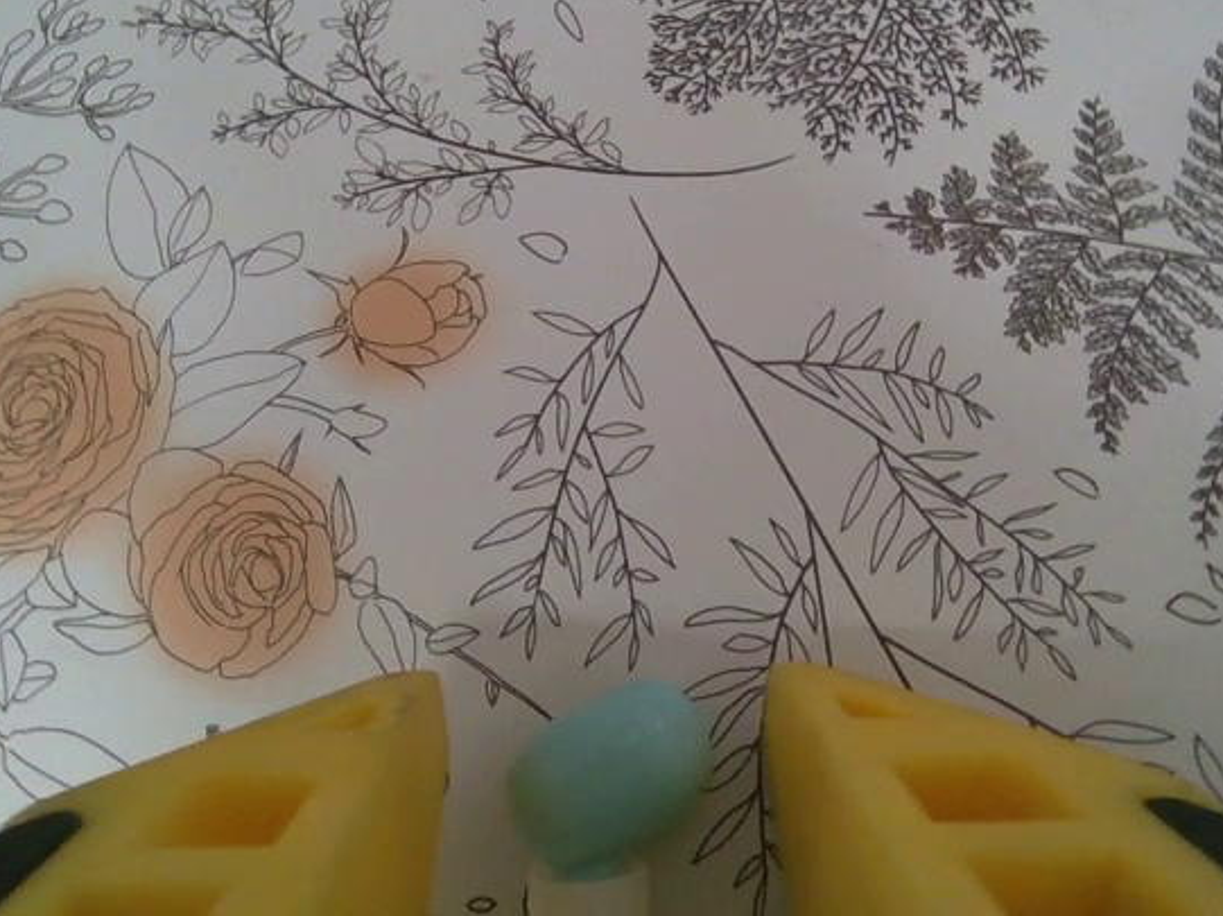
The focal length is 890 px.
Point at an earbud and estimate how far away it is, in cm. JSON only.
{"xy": [606, 781], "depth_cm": 8.8}
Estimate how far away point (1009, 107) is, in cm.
11.8
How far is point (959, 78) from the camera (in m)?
0.12
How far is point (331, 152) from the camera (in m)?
0.13
